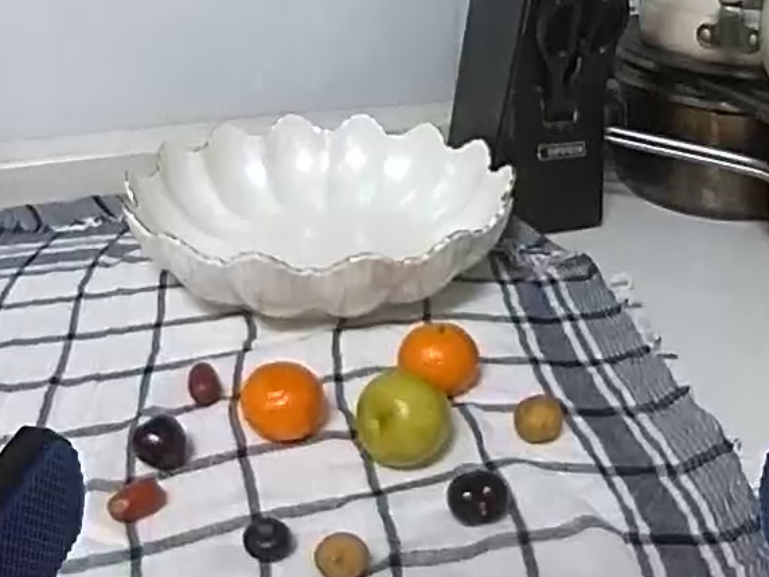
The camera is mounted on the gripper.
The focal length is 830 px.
What's the green apple's width in metres? It's about 0.048 m across.
Which is at less depth: the green apple or the knife block? That would be the green apple.
Between the knife block located at x=541, y=129 and the white scalloped bowl located at x=301, y=221, what's the distance in metres? Close to 0.205 m.
